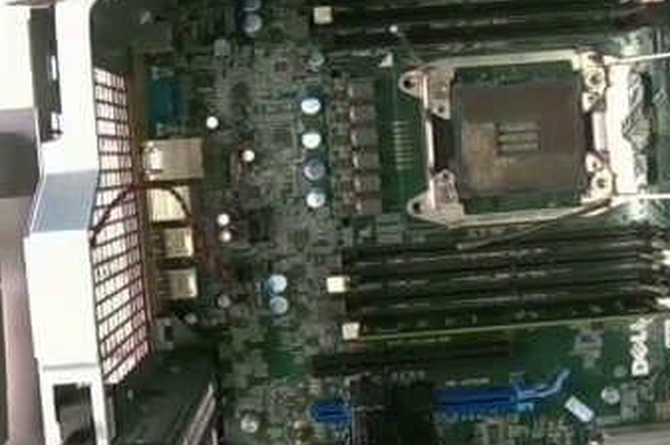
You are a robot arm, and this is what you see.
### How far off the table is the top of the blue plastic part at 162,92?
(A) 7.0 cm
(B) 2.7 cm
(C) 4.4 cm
B

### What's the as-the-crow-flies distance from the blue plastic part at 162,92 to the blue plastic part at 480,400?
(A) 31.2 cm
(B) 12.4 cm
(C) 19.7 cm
C

